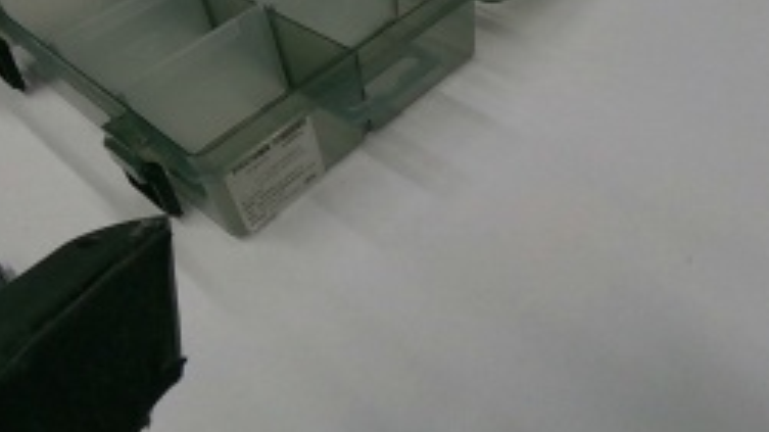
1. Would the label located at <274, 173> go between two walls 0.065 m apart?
yes
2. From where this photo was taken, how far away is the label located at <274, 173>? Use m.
approx. 0.218 m
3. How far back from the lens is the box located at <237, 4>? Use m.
approx. 0.259 m
